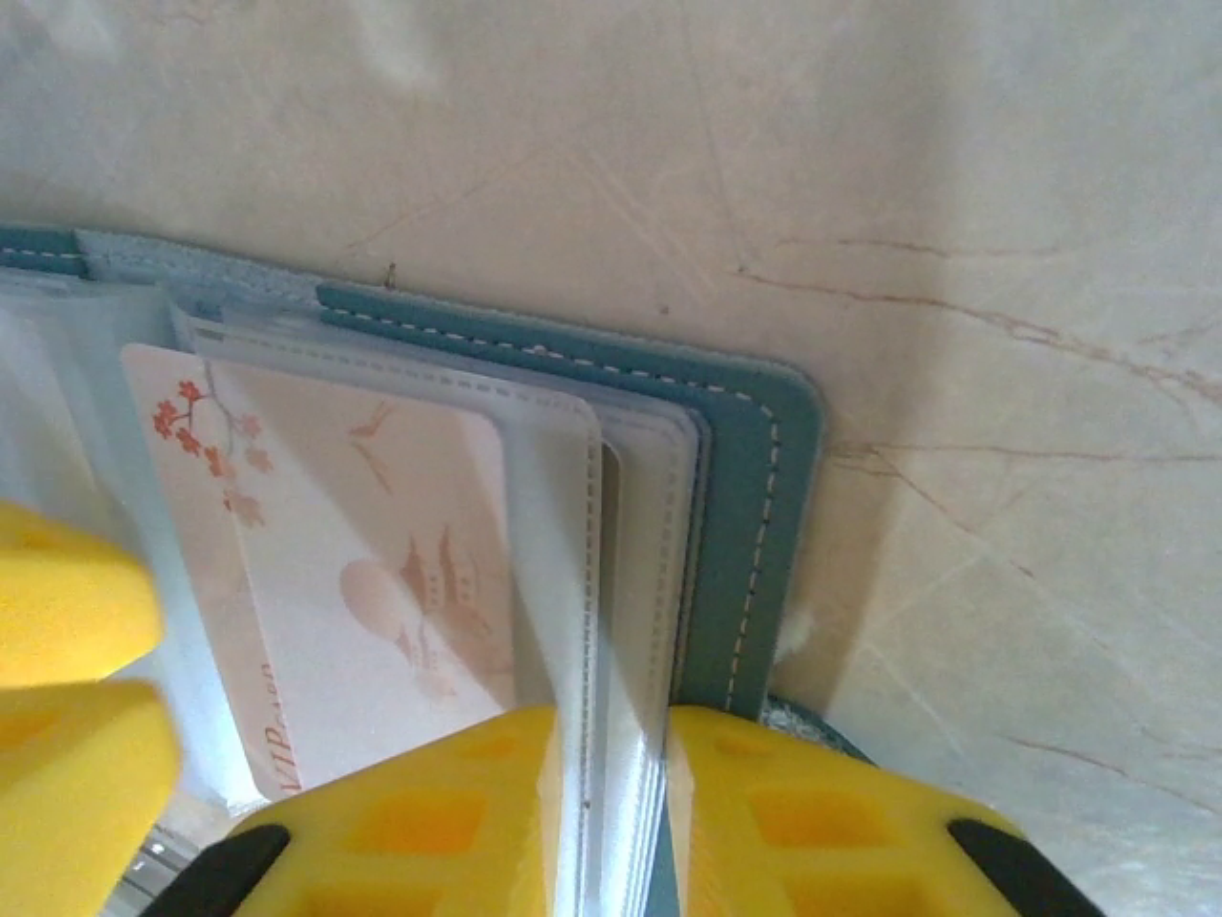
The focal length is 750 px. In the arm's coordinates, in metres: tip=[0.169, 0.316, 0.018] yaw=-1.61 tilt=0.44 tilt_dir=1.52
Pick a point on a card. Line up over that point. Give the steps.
Card: pixel (354, 497)
Going straight down, the gripper lands at: (614, 744)
Offset right in the image ≈ -0.031 m
Offset up in the image ≈ 0.030 m
Image right, in the arm's axes = (cos(yaw), sin(yaw)) = (cos(-1.61), sin(-1.61)) = (-0.039, -0.999)
Image up, in the arm's axes = (-sin(yaw), cos(yaw)) = (0.999, -0.039)
Move = offset right * image right + offset up * image up = -0.031 * (-0.039, -0.999) + 0.030 * (0.999, -0.039) = (0.031, 0.030) m
New position = tip + move = (0.169, 0.316) + (0.031, 0.030) = (0.200, 0.346) m
Distance to move = sqrt(0.031^2 + 0.030^2) = 0.043 m
Lined up to begin with (within 0.02 m)? 0.043 >= 0.02, so no
